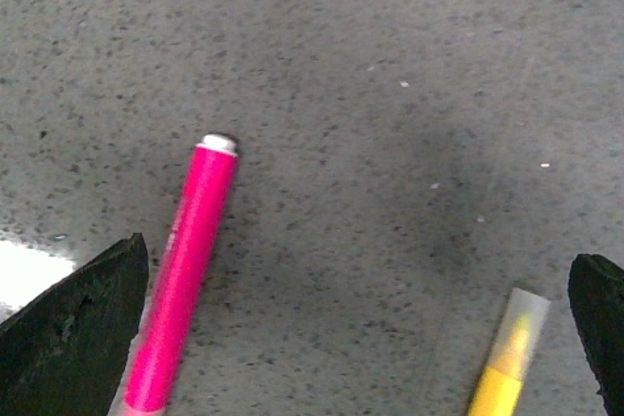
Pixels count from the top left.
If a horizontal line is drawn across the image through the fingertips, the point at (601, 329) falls below it.
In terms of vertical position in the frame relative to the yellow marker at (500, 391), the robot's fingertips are further up.
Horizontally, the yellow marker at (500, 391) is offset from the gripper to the right.
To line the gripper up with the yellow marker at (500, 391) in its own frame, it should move 0.065 m right and 0.120 m down.
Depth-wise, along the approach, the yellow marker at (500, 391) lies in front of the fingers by 0.056 m.
